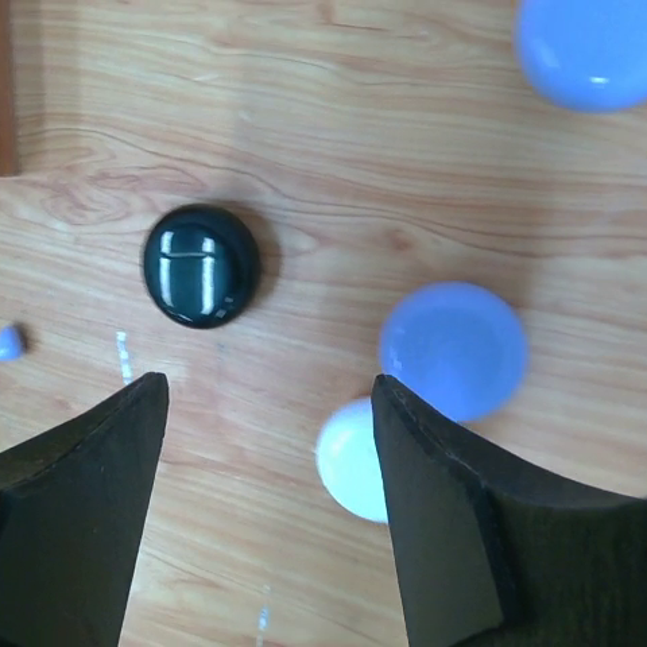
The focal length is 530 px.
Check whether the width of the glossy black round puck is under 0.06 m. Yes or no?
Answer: yes
